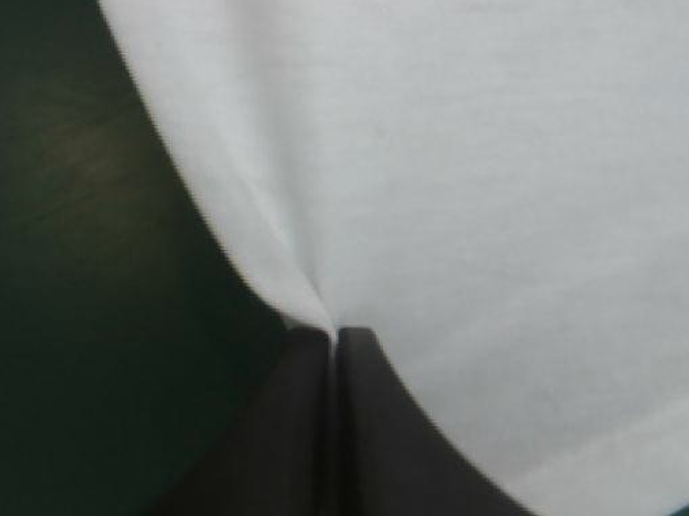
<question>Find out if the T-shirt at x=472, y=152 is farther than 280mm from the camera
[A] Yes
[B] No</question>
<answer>B</answer>
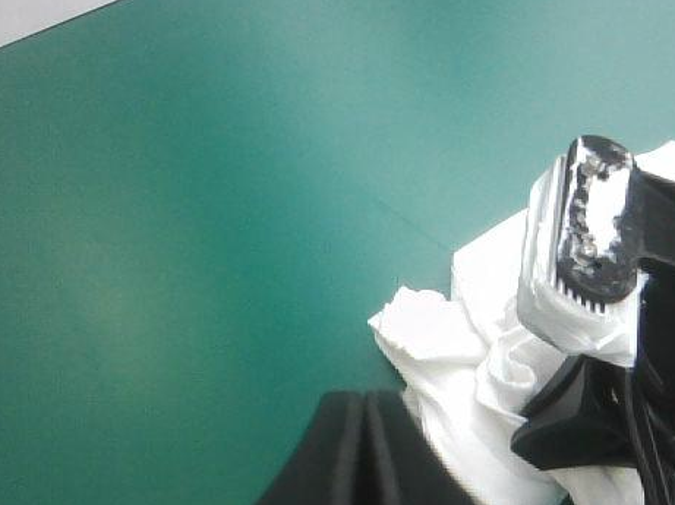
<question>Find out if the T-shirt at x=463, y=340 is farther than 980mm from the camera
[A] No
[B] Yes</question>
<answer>A</answer>
